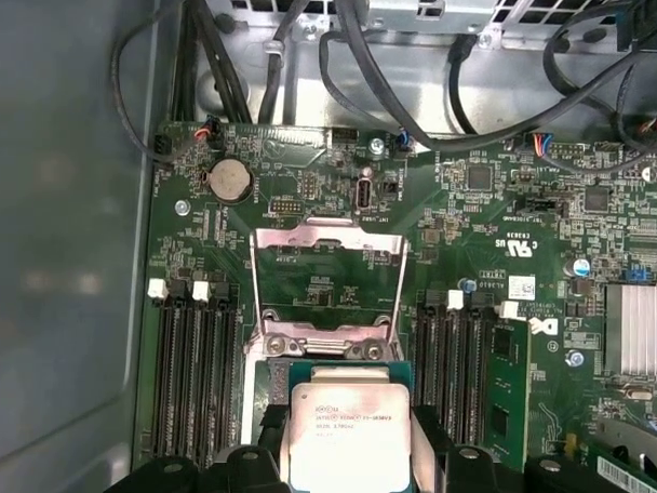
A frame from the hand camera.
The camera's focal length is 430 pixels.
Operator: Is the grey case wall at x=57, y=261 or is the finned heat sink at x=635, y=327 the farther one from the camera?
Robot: the finned heat sink
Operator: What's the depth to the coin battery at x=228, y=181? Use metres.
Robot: 0.207m
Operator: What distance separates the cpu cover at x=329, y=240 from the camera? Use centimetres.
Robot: 21.0cm
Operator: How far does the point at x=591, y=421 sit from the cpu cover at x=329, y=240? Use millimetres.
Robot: 153mm
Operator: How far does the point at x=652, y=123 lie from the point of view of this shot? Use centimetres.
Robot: 21.1cm
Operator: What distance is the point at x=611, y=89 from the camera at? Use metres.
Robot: 0.215m
